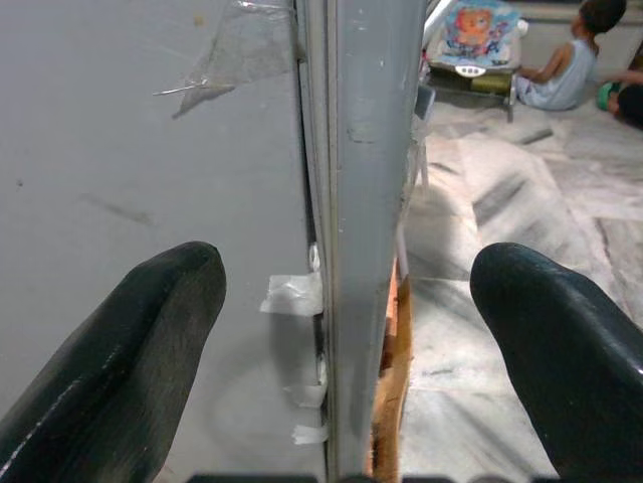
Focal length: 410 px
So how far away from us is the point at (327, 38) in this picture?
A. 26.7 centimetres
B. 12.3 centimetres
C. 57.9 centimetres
B. 12.3 centimetres
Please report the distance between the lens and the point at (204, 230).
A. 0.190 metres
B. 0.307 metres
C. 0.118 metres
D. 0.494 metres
A. 0.190 metres
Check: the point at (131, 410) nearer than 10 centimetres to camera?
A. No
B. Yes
B. Yes
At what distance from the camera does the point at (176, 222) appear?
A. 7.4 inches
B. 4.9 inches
A. 7.4 inches
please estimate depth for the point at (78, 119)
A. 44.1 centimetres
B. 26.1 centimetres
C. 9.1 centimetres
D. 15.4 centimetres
D. 15.4 centimetres
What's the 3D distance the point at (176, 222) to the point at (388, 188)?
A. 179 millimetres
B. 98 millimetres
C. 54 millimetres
B. 98 millimetres
